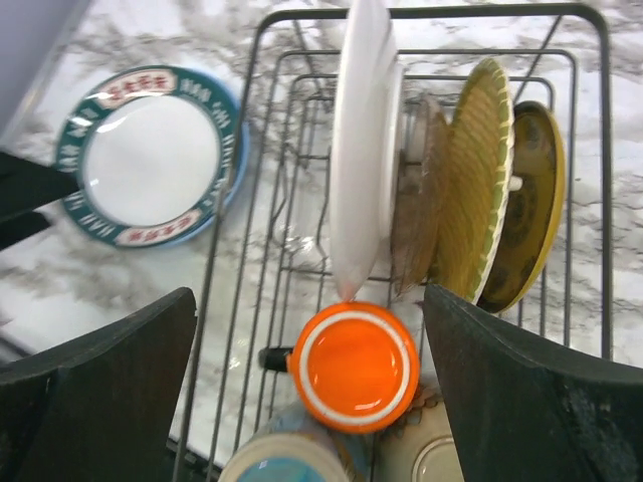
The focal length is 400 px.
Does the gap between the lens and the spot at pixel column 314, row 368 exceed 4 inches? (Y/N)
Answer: Y
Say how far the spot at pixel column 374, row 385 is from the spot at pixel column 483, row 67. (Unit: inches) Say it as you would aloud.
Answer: eight inches
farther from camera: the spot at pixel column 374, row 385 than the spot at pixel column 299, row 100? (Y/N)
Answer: N
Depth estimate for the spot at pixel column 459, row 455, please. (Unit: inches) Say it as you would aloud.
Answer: four inches
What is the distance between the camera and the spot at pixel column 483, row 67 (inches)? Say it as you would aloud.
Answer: nine inches
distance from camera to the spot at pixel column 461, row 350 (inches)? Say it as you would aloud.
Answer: four inches
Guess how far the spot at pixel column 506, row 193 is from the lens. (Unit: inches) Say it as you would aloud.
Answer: seven inches
